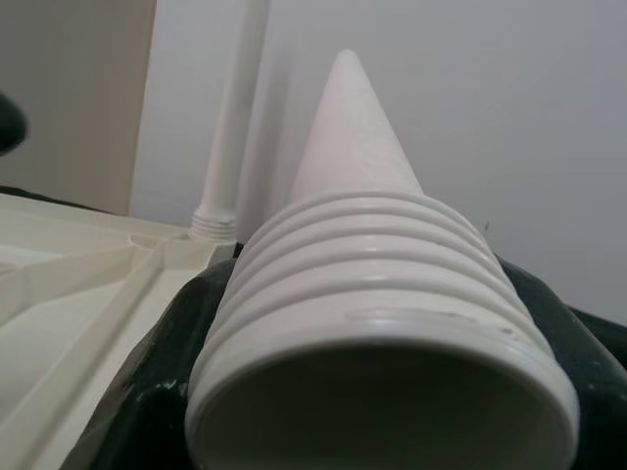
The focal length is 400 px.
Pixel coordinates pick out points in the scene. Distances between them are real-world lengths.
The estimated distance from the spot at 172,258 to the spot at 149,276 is 34 millimeters.
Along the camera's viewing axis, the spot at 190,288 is 70 millimeters out.
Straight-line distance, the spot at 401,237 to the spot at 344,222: 8 millimeters.
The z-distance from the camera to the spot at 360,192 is 60 millimeters.
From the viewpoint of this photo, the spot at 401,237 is 55 millimeters away.
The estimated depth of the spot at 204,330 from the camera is 61 millimeters.
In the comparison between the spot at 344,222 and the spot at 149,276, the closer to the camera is the spot at 344,222.
